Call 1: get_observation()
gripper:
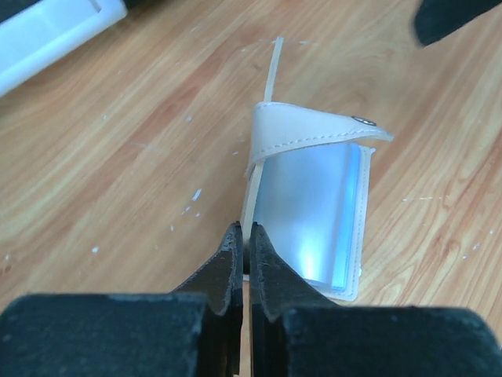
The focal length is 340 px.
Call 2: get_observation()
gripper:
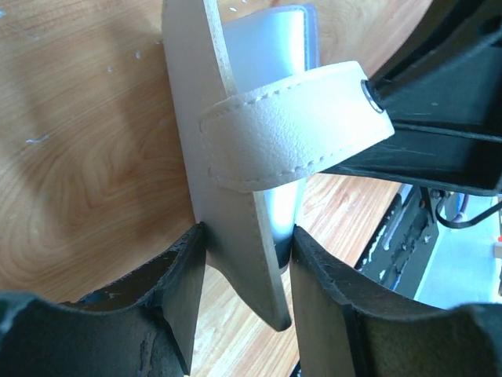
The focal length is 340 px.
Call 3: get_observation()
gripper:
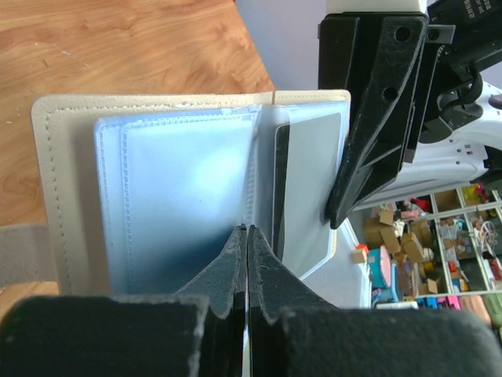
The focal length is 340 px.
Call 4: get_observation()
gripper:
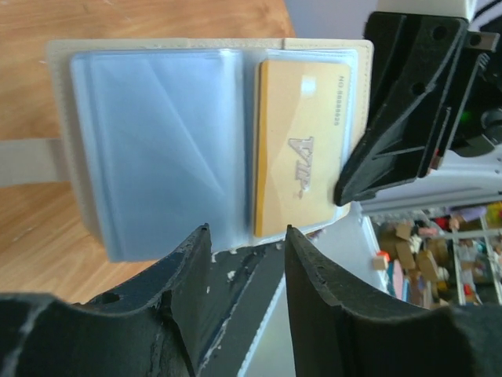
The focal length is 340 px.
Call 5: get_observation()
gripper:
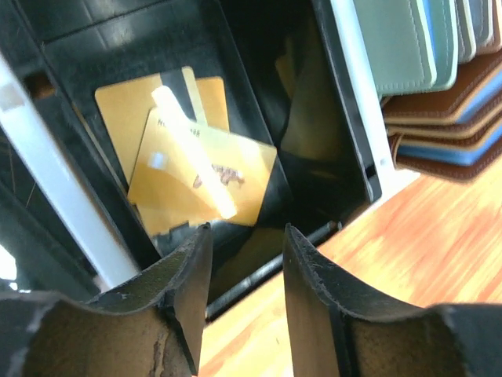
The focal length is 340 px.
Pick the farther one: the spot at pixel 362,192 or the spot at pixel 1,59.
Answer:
spot at pixel 362,192
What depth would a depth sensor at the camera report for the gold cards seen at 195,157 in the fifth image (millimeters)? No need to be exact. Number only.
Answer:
199
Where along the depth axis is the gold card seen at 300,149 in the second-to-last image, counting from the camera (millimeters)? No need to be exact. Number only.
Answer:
170
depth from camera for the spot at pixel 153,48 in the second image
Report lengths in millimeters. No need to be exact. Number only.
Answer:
144
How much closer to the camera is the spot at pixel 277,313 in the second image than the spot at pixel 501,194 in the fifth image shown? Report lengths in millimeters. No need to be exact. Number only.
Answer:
258
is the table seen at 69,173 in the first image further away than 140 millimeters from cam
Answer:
Yes.
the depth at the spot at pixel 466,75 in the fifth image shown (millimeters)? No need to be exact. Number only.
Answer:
156
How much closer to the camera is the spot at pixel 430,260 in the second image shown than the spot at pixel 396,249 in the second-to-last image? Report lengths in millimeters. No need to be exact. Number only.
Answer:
3566
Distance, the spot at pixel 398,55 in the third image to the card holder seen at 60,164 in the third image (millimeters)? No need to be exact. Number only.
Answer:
175
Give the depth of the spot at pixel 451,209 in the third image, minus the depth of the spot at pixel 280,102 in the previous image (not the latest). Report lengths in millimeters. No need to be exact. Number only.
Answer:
4727
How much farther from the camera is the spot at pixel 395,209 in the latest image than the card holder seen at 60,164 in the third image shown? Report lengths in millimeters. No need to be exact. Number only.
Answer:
205
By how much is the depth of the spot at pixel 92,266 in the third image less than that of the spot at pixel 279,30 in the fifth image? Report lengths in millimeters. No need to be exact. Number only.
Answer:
60
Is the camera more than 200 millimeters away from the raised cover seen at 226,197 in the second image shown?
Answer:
No.
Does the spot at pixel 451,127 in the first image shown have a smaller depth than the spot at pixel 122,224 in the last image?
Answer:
No.
